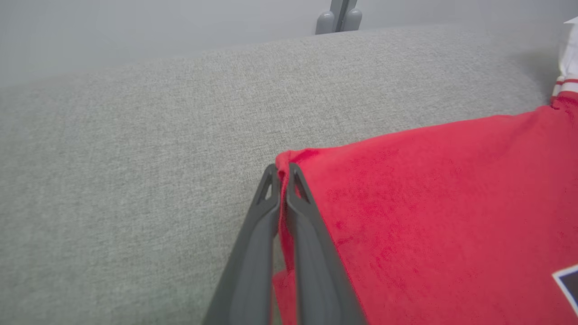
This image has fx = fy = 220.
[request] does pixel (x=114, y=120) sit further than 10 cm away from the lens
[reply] Yes.
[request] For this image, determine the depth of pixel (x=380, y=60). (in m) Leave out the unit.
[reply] 0.204
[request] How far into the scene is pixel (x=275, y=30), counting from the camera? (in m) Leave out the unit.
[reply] 0.471
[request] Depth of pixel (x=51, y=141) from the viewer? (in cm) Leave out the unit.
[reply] 15.0
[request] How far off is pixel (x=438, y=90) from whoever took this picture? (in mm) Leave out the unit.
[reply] 181
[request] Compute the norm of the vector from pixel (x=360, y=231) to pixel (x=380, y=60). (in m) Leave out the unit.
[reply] 0.164
